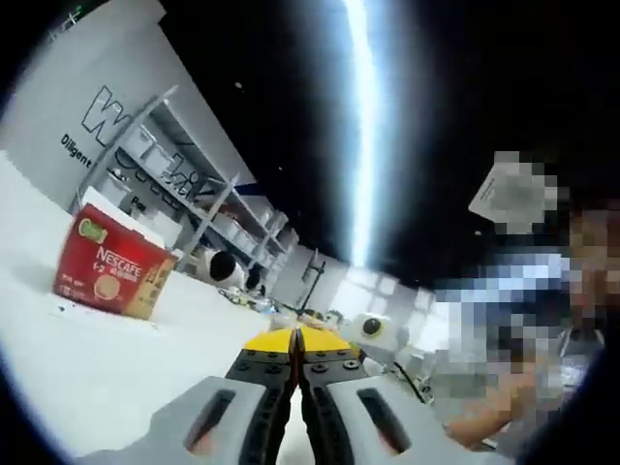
3D dist the point at <166, 135> to the point at <349, 368> ... 8.9 ft
camera-to-point at <216, 162> distance ... 9.4 ft
less depth (the point at <349, 368> vs the point at <314, 218>) ... The point at <349, 368>
the point at <216, 162> to the point at <246, 324> dist ... 9.1 ft
3D dist the point at <282, 225> to the point at <325, 193> ... 4.3 ft
nearer item, the point at <282, 225> vs the point at <325, 193> ... The point at <325, 193>
